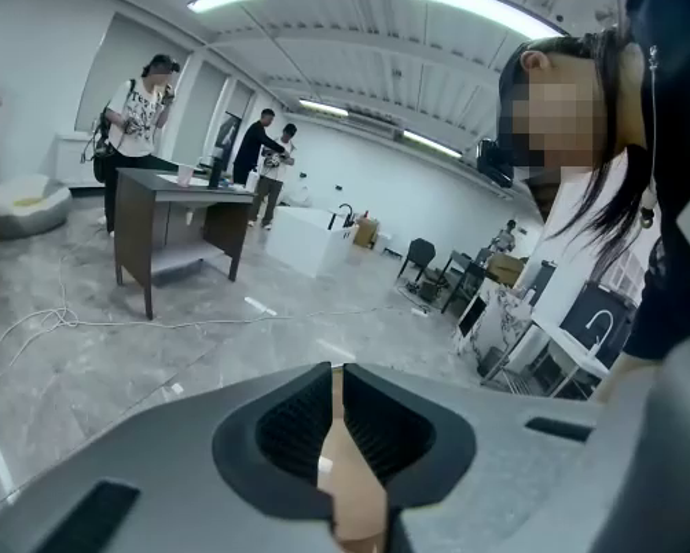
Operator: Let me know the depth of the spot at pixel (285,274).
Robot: 2.01 m.
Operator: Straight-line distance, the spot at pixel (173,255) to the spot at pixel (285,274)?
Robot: 1.04 m.
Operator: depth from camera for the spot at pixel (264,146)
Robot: 2.51 m.
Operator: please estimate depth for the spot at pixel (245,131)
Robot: 3.70 m.
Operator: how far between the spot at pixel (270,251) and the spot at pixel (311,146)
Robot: 3.70 m.
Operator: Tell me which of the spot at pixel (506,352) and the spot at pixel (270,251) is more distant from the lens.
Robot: The spot at pixel (270,251).
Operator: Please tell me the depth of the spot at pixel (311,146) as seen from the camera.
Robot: 4.52 m.
